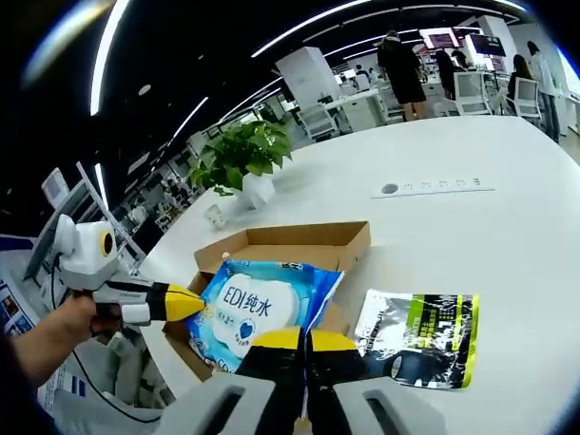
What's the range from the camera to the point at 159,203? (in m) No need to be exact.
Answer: 5.1 metres
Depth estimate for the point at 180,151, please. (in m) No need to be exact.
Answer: 5.6 metres
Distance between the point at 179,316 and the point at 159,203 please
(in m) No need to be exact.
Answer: 6.2 metres
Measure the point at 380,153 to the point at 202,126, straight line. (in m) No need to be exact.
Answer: 6.6 metres
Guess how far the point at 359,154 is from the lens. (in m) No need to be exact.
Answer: 0.7 metres
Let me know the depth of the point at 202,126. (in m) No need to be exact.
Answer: 5.6 metres
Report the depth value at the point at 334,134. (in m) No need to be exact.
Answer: 3.0 metres
